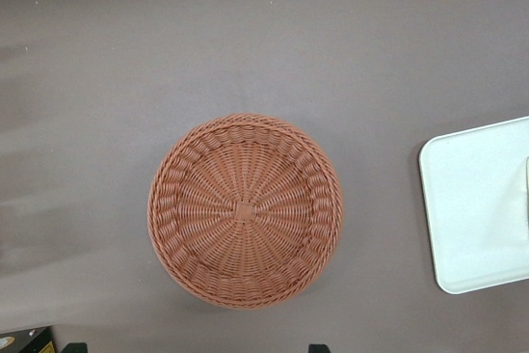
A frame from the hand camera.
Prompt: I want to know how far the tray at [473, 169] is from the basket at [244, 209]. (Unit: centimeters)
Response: 37.9 cm

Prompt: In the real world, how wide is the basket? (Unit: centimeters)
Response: 28.9 cm

